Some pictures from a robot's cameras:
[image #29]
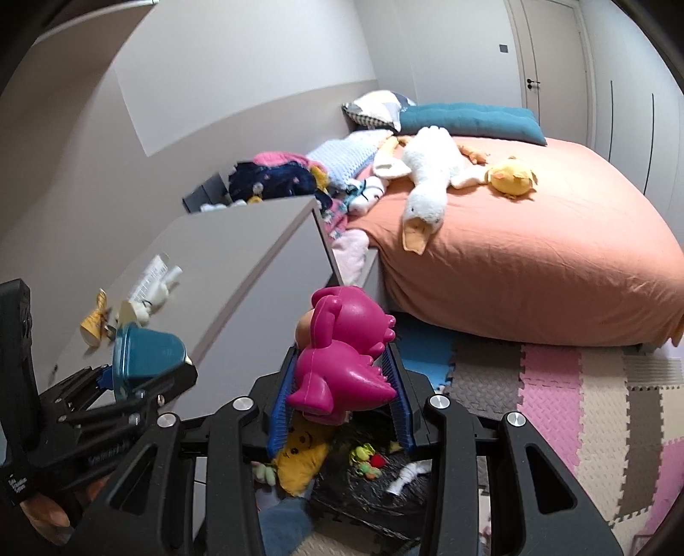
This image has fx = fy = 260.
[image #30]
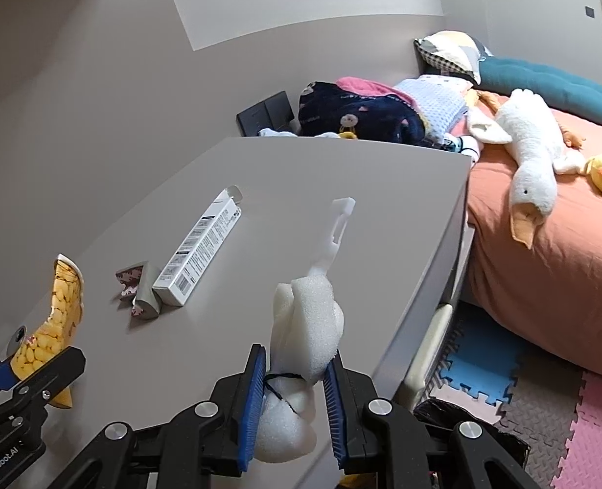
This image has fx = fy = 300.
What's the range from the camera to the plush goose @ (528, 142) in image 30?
Roughly 68.6 centimeters

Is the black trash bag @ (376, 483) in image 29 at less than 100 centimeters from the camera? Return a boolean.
True

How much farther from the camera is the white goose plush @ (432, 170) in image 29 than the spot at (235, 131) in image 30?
21.5 centimeters

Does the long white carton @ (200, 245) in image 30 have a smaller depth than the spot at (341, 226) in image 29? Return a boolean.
True

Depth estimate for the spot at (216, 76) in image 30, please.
Roughly 55.5 centimeters

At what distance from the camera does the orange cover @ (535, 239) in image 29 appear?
Roughly 64.6 centimeters

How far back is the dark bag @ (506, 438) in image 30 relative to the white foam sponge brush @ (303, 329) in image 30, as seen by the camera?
Roughly 33.9 centimeters

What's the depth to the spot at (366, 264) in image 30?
Roughly 25.4 centimeters

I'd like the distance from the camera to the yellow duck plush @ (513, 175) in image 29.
Roughly 76.8 centimeters

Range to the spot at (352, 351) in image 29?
Roughly 9.6 centimeters

